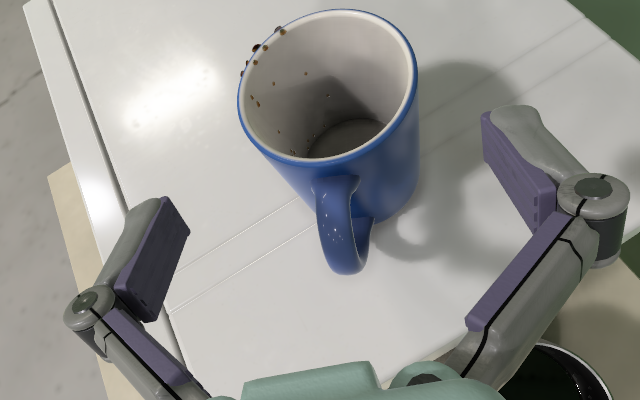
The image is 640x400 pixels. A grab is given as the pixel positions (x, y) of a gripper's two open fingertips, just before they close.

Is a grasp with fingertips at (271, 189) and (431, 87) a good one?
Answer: Yes

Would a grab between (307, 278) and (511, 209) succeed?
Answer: No

